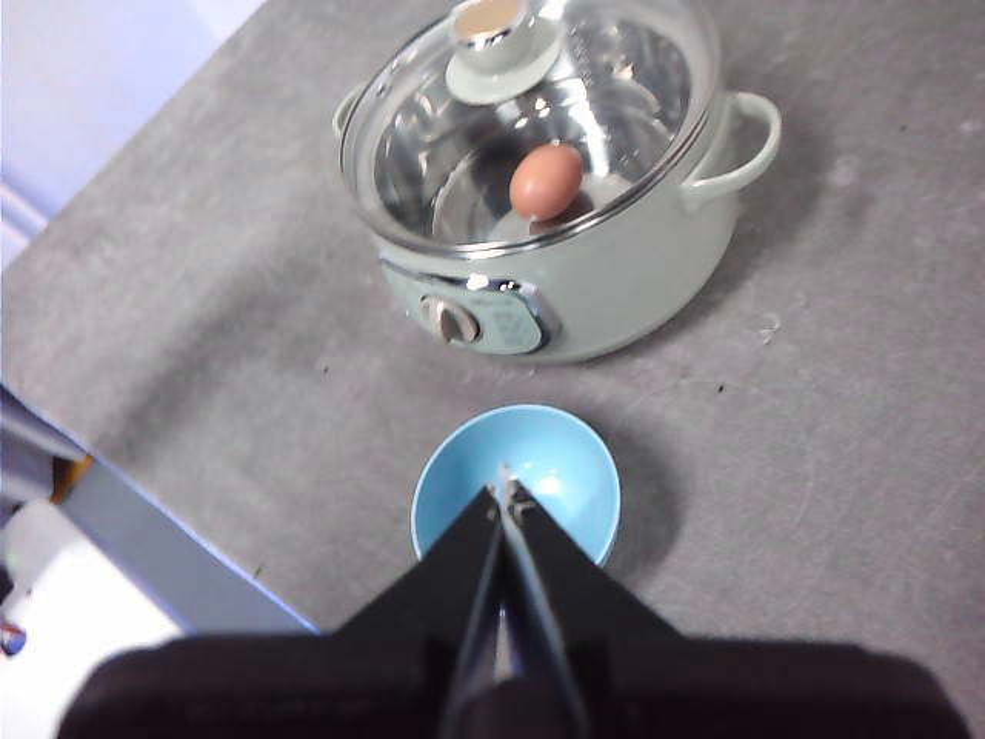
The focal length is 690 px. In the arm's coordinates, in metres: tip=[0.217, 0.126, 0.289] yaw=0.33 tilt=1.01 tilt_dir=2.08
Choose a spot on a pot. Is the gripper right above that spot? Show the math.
Pot: at (616, 270)
Where the gripper would land: (650, 727)
Offset right in the image ≈ 0.018 m, after correcting for the viewing angle (in raw pixels, the point is left of the landing spot)
Offset up in the image ≈ 0.212 m
Image right, in the arm's axes = (cos(yaw), sin(yaw)) = (cos(0.33), sin(0.33)) = (0.946, 0.324)
Image up, in the arm's axes = (-sin(yaw), cos(yaw)) = (-0.324, 0.946)
Move = offset right · image right + offset up · image up = 0.018 · (0.946, 0.324) + 0.212 · (-0.324, 0.946) = (-0.052, 0.206) m
New position = tip + move = (0.217, 0.126) + (-0.052, 0.206) = (0.165, 0.332) m
Distance to move = √((-0.052)² + 0.206²) = 0.212 m
Lined up (within 0.02 m)? 0.212 ≥ 0.02, so no
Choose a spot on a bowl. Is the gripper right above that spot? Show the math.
Bowl: at (533, 462)
Where the gripper would land: (650, 727)
Offset right in the image ≈ -0.053 m
Offset up in the image ≈ 0.145 m
Image right, in the arm's axes = (cos(yaw), sin(yaw)) = (cos(0.33), sin(0.33)) = (0.946, 0.324)
Image up, in the arm's axes = (-sin(yaw), cos(yaw)) = (-0.324, 0.946)
Move = offset right · image right + offset up · image up = -0.053 · (0.946, 0.324) + 0.145 · (-0.324, 0.946) = (-0.097, 0.120) m
New position = tip + move = (0.217, 0.126) + (-0.097, 0.120) = (0.120, 0.246) m
Distance to move = √((-0.097)² + 0.120²) = 0.154 m
Lined up (within 0.02 m)? 0.154 ≥ 0.02, so no
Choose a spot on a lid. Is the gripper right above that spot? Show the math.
Lid: at (645, 91)
Where the gripper would land: (650, 727)
Offset right in the image ≈ 0.050 m
Offset up in the image ≈ 0.375 m
Image right, in the arm's axes = (cos(yaw), sin(yaw)) = (cos(0.33), sin(0.33)) = (0.946, 0.324)
Image up, in the arm's axes = (-sin(yaw), cos(yaw)) = (-0.324, 0.946)
Move = offset right · image right + offset up · image up = 0.050 · (0.946, 0.324) + 0.375 · (-0.324, 0.946) = (-0.074, 0.371) m
New position = tip + move = (0.217, 0.126) + (-0.074, 0.371) = (0.143, 0.497) m
Distance to move = √((-0.074)² + 0.371²) = 0.378 m
Lined up (within 0.02 m)? 0.378 ≥ 0.02, so no
